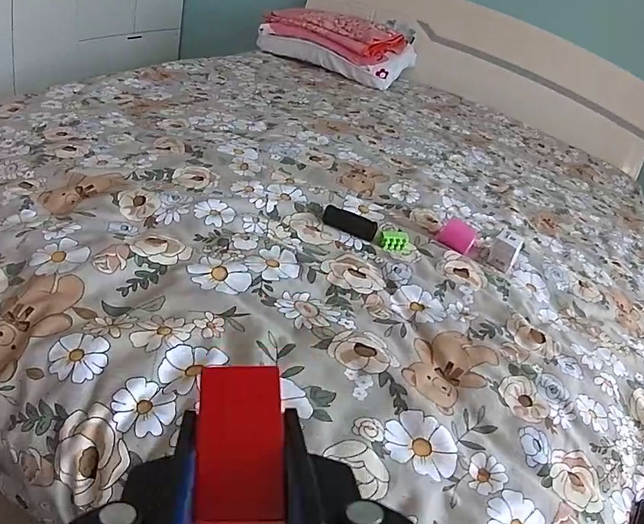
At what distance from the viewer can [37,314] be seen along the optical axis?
440 millimetres

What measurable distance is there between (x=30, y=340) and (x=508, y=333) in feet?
1.98

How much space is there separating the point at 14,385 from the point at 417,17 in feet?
7.27

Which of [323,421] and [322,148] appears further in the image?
[322,148]

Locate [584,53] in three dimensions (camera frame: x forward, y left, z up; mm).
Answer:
(1729, -1216, 953)

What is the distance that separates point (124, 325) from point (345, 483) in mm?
419

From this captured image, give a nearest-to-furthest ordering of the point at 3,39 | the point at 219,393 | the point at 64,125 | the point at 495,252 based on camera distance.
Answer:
the point at 219,393 → the point at 495,252 → the point at 64,125 → the point at 3,39

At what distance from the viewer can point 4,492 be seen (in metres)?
0.47

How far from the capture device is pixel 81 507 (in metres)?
0.35

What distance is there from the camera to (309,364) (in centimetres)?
47.9

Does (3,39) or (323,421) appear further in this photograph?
(3,39)

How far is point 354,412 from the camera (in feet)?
1.43

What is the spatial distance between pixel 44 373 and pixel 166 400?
0.13 metres

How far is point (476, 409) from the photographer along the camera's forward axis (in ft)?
1.60

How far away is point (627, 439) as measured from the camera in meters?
0.51

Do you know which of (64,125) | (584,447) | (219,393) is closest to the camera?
(219,393)

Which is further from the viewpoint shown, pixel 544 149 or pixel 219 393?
pixel 544 149

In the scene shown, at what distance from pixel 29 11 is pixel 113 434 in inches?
87.21

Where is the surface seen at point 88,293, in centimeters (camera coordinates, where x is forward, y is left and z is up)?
(49.2, 26.7, -3.2)

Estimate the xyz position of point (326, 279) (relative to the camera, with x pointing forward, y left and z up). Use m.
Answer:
(0.634, -0.006, -0.023)

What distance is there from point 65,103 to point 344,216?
2.722 ft

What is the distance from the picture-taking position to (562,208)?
117.5 cm

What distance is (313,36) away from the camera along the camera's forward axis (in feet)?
6.03
